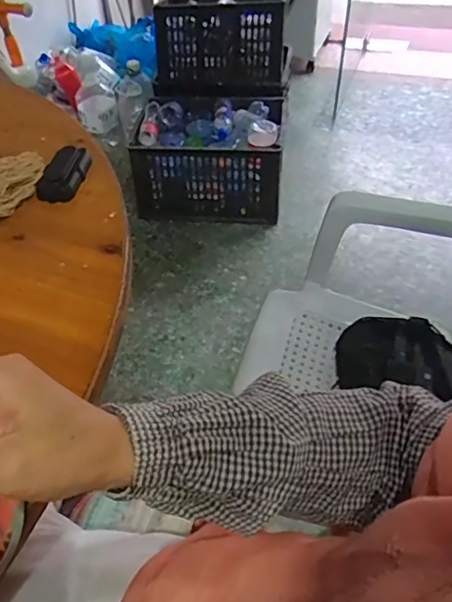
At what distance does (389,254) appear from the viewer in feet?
5.641

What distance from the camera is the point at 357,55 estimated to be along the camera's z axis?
8.404 ft

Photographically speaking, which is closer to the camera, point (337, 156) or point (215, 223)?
point (215, 223)

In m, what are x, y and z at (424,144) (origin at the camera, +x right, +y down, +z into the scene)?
(0.761, -0.603, 2.131)

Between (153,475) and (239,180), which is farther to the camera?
(239,180)

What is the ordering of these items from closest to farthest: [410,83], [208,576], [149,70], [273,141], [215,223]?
[208,576] → [273,141] → [215,223] → [149,70] → [410,83]

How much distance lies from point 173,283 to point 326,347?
2.540ft

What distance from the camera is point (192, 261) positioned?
5.570 ft

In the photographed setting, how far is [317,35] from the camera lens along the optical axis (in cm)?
257.1

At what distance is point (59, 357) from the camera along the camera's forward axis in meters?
0.501

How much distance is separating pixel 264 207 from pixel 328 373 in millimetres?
951

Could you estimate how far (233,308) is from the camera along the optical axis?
1563mm

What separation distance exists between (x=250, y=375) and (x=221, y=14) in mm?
1360

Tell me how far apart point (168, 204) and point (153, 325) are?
0.478 metres

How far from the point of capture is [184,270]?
168.1 cm

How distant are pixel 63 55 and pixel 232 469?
7.335 ft

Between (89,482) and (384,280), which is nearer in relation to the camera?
(89,482)

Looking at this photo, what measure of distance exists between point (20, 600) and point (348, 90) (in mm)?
2379

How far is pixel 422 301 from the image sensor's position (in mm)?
1583

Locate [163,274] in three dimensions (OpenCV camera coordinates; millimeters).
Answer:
(-196, -83, 1670)

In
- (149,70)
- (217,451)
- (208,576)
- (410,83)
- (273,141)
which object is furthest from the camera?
(410,83)

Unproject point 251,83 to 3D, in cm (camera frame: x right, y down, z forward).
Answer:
(8.7, -76.1, 187.0)

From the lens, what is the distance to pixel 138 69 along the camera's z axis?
1994mm
